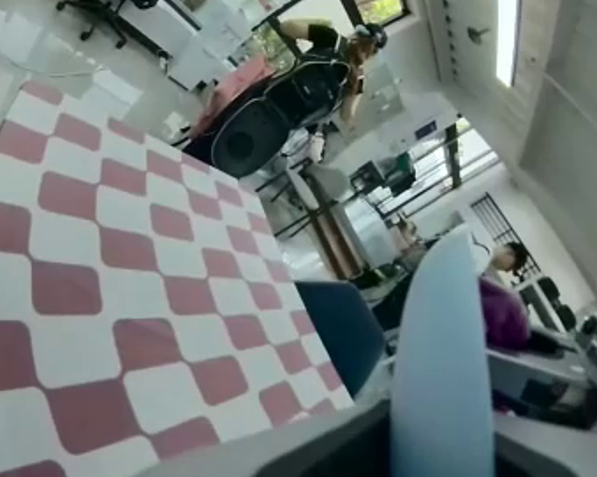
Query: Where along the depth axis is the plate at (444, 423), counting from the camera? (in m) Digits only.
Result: 0.060
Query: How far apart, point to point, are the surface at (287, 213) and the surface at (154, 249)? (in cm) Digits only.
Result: 266.1
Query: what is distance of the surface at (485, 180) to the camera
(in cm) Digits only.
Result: 538.7
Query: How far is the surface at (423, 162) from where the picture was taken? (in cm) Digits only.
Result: 549.8
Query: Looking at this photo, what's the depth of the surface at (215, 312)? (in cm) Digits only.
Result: 45.5
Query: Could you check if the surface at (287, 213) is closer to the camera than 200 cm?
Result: No.
